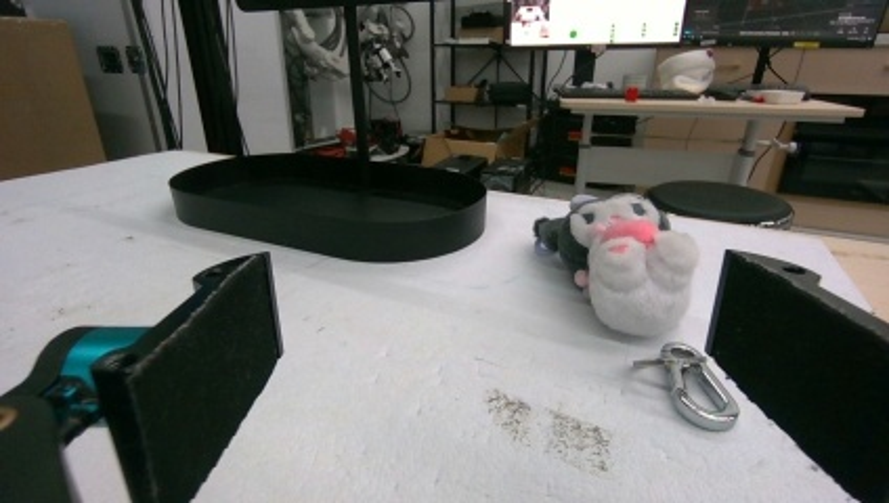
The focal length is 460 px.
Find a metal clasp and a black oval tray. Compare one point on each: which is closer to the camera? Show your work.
Metal clasp: pixel (684, 361), depth: about 20.3 cm
Black oval tray: pixel (374, 198), depth: about 44.3 cm
Comparison: 20.3 < 44.3
Closer to the camera: metal clasp
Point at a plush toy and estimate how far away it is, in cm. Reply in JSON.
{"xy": [627, 256], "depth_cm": 21.0}
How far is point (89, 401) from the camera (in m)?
0.061
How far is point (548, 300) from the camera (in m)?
0.268
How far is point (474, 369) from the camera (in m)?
0.210
